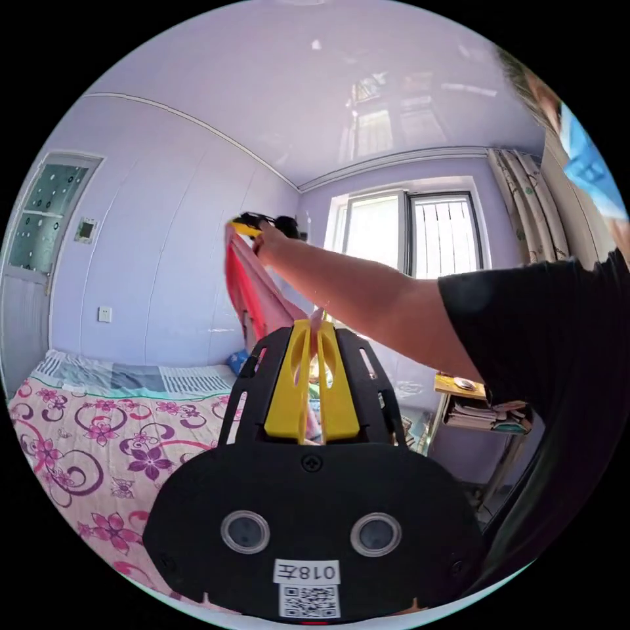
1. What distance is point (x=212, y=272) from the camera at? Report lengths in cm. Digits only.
145.4
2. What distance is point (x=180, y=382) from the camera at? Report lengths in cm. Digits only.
99.9
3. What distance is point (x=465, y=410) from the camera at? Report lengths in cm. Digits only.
61.5
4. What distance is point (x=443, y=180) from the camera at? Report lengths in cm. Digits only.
120.3
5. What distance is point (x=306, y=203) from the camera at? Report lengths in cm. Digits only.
211.4
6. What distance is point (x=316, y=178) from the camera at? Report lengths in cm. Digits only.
189.6
